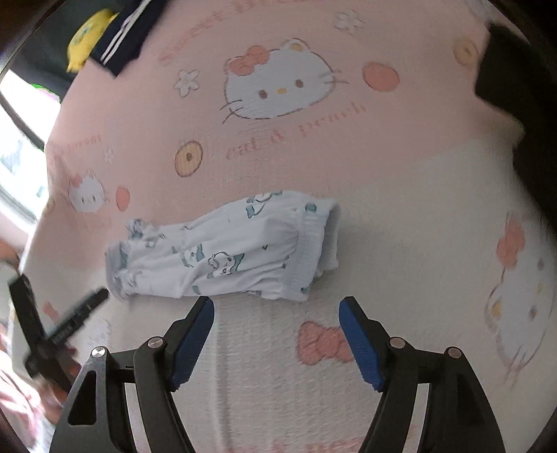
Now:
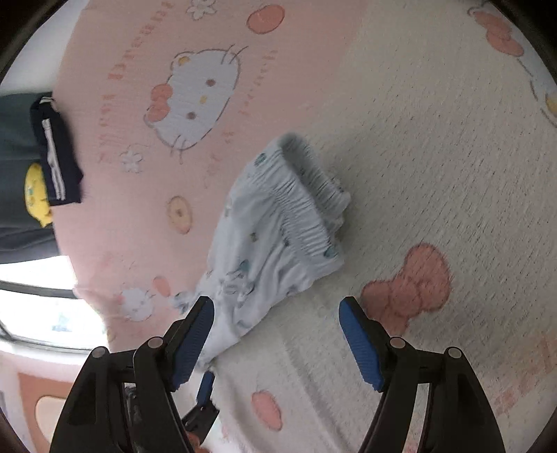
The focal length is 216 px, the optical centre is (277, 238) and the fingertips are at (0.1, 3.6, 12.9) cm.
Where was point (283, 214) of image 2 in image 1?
[295, 247]
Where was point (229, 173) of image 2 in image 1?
[255, 165]
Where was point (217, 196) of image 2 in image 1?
[229, 171]
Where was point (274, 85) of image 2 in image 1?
[342, 135]
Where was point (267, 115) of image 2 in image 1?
[319, 151]
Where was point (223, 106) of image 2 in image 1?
[291, 111]
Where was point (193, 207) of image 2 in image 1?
[203, 162]
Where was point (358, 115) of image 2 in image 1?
[377, 216]
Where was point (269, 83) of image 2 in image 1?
[339, 127]
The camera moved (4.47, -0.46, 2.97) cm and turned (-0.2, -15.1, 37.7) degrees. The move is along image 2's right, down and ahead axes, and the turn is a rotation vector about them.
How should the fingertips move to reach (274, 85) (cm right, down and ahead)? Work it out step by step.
In image 1: (342, 135)
Lens distortion: noticeable, but triangulation still works here
With the camera's turn undone = (342, 135) rotated by (0.2, 15.1, -37.7) degrees = (319, 88)
Disparity in x = 319 - 274 = 45 px
Pixels from centre = 319 - 277 = 42 px
Depth = (focal length × move right - pixels from centre × move ahead) / disparity = (216 × 4.47 - 42 × 2.97) / 45 = (965.52 - 124.74) / 45 = 840.78 / 45 = 18.7 cm
Right of the camera ≈ -0.3 cm
Down from the camera ≈ -16.2 cm
From the fingertips = (right, down, depth) - fingertips = (-0.3, -16.2, 18.7) - (0.1, 3.6, 12.9) = (-0.4, -19.8, 5.8) cm
Between the fingers? no
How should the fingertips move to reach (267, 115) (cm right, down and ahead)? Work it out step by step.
In image 1: (319, 151)
Lens distortion: noticeable, but triangulation still works here
With the camera's turn undone = (319, 151) rotated by (0.2, 15.1, -37.7) degrees = (310, 119)
Disparity in x = 310 - 267 = 43 px
Pixels from centre = 310 - 277 = 33 px
Depth = (focal length × move right - pixels from centre × move ahead) / disparity = (216 × 4.47 - 33 × 2.97) / 43 = (965.52 - 98.01) / 43 = 867.51 / 43 = 20.2 cm
Right of the camera ≈ -1.0 cm
Down from the camera ≈ -13.0 cm
From the fingertips = (right, down, depth) - fingertips = (-1.0, -13.0, 20.2) - (0.1, 3.6, 12.9) = (-1.1, -16.6, 7.3) cm
Between the fingers? no
